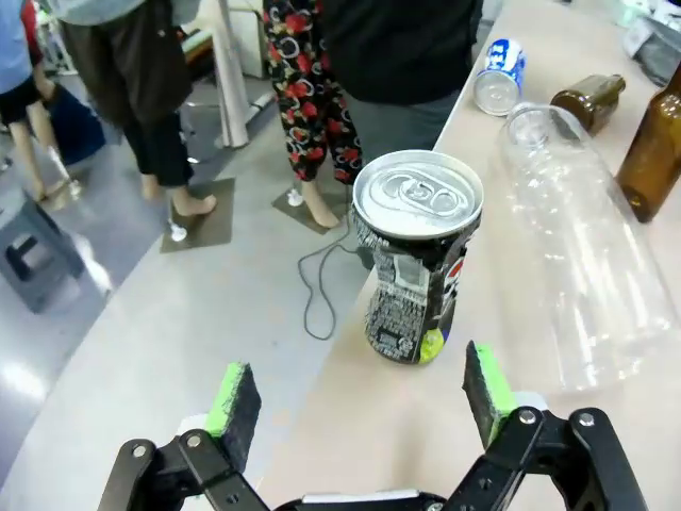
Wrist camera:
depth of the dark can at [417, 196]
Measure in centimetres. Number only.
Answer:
14.6
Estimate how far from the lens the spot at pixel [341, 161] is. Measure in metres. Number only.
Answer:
1.317
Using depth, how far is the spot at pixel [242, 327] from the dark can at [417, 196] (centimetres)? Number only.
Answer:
116.4
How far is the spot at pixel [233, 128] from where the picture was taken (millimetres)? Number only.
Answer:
1798
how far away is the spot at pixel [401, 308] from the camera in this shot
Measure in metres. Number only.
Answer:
0.186
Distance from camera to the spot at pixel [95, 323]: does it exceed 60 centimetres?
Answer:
Yes
